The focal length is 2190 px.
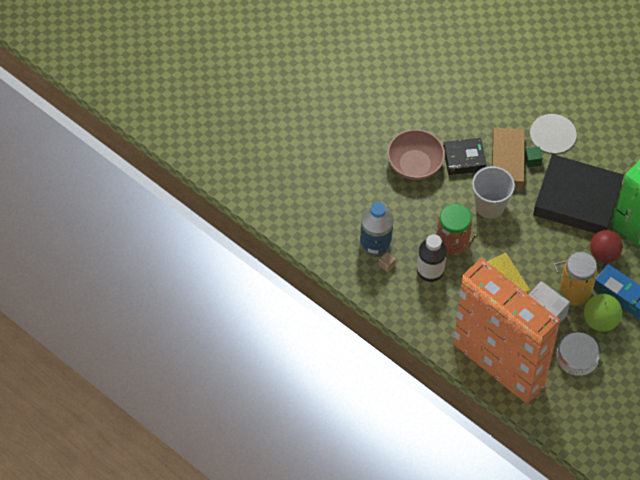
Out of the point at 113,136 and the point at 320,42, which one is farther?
the point at 113,136

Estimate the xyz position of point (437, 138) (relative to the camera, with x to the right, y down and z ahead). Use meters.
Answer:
(0.246, -0.213, 4.582)

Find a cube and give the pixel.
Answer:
(533, 156)

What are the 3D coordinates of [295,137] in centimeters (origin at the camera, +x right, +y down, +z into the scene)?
(-5.2, -21.7, 463.0)

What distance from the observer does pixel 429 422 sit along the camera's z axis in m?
3.998

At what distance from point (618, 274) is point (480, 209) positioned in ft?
1.034

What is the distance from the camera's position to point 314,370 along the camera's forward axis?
4.209 meters

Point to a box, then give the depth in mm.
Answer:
(505,330), 4168 mm

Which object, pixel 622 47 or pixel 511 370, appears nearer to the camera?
pixel 511 370

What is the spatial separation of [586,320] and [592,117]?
20.12 inches

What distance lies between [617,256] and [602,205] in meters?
0.123

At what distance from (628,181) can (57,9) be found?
1.322 metres

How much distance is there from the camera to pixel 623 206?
4.441 meters

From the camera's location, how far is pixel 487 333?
423.5 centimetres

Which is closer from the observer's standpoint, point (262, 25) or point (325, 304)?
point (262, 25)

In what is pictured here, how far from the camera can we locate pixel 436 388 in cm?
527.0

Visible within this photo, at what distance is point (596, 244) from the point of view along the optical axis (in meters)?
4.444

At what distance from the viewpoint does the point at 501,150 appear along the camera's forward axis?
458.6cm

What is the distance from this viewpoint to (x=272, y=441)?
15.281ft
